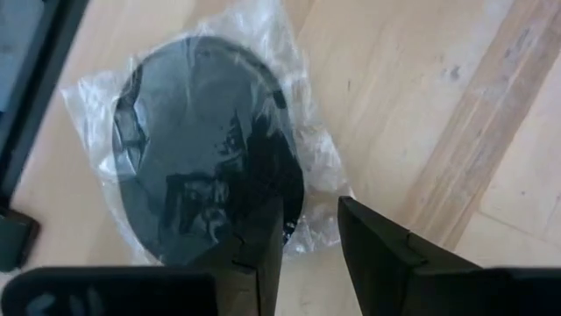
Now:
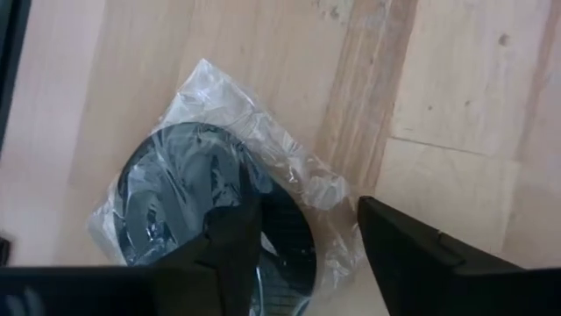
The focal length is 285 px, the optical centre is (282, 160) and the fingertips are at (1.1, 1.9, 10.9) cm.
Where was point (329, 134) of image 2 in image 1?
[419, 194]
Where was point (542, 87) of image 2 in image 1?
out of view
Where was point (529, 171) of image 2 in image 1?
out of view
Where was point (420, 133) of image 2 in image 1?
[507, 215]
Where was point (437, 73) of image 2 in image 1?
[539, 162]
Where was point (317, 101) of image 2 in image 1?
[416, 159]
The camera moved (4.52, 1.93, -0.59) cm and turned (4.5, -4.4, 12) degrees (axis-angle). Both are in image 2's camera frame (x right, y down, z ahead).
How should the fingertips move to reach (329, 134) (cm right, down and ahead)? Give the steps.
Match in image 1: (419, 194)
Lens distortion: small
Without the rotation = (419, 194) rotated by (-4.5, 4.4, -12) degrees = (455, 185)
Shift in x = 455 − 329 = 126 px
Pixels from centre = 455 − 282 = 173 px
Depth = (focal length × move right − pixels from centre × move ahead) / shift = (285 × 4.52 − 173 × (-0.59)) / 126 = (1288.2 − (-102.07)) / 126 = 1390.27 / 126 = 11.0 cm
Right of the camera = (x − centre x) × depth / focal length = (329 − 282) × 11.0 / 285 = 1.8 cm
Down from the camera = (y − centre y) × depth / focal length = (134 − 160) × 11.0 / 285 = -1.0 cm
Offset = (right, down, depth) − fingertips = (1.8, -1.0, 11.0) − (1.1, 1.9, 10.9) = (0.7, -2.9, 0.1) cm
Between the fingers? no
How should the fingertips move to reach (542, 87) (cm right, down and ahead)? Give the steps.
Match in image 1: out of view, so can't triangulate
Depth ≈ 9.8 cm
Right of the camera = (x − centre x) × depth / focal length = (542 − 282) × 9.8 / 285 = 8.9 cm
Down from the camera = (y − centre y) × depth / focal length = (87 − 160) × 9.8 / 285 = -2.5 cm
Offset = (right, down, depth) − fingertips = (8.9, -2.5, 9.8) − (1.1, 1.9, 10.9) = (7.8, -4.4, -1.1) cm
Between the fingers? no
